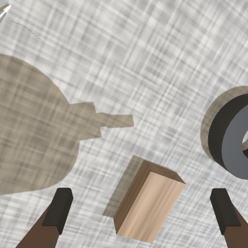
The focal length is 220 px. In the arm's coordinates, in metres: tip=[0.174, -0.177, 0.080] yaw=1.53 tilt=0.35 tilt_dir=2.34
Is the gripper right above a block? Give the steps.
Block: pixel (148, 202)
Where the gripper would land: (122, 148)
Offset right in the image ≈ 0.014 m
Offset up in the image ≈ -0.035 m
Image right, in the arm's axes = (cos(yaw), sin(yaw)) = (cos(1.53), sin(1.53)) = (0.041, 0.999)
Image up, in the arm's axes = (-sin(yaw), cos(yaw)) = (-0.999, 0.041)
Move = offset right × image right + offset up × image up = 0.014 × (0.041, 0.999) + (-0.035) × (-0.999, 0.041) = (0.036, 0.013) m
Target = tip + move = (0.174, -0.177) + (0.036, 0.013) = (0.210, -0.164) m
Distance to move = √(0.036² + 0.013²) = 0.038 m
Lined up (within 0.02 m)? 0.038 ≥ 0.02, so no
